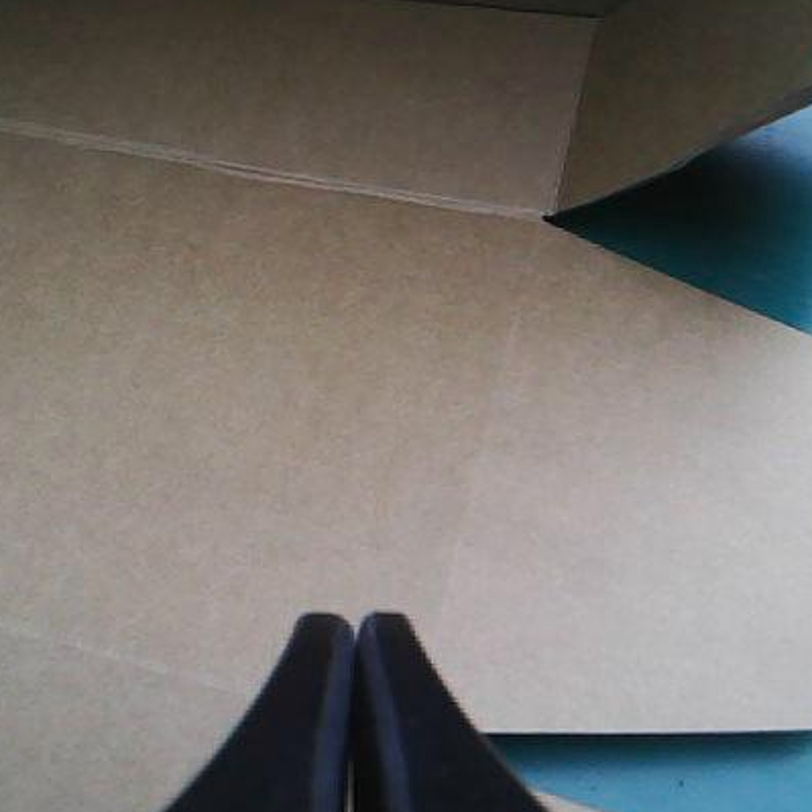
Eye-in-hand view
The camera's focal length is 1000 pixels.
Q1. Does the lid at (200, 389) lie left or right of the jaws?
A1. left

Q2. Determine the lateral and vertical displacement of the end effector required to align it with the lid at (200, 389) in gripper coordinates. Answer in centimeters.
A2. left by 4.3 cm, then down by 2.1 cm

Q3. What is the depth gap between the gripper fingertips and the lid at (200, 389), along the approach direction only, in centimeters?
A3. ~17.3 cm

